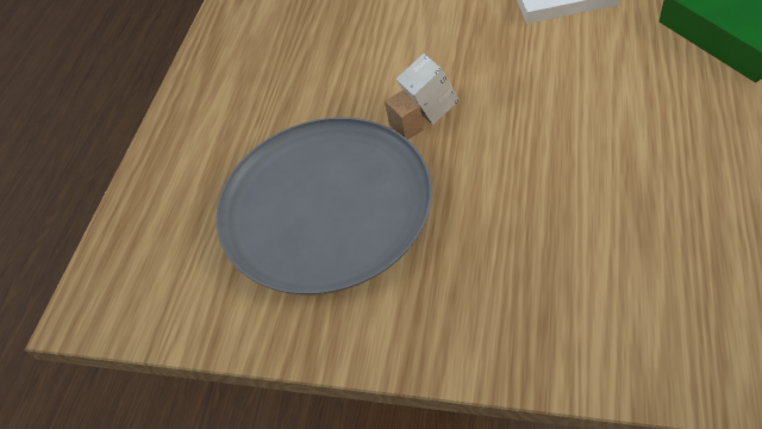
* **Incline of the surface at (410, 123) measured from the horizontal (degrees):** 90°
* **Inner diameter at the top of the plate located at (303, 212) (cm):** 27.0 centimeters
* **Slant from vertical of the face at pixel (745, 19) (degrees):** 90°
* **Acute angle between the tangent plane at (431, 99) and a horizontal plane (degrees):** 90°
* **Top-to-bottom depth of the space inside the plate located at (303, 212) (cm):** 1.6 centimeters
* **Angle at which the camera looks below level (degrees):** 53°
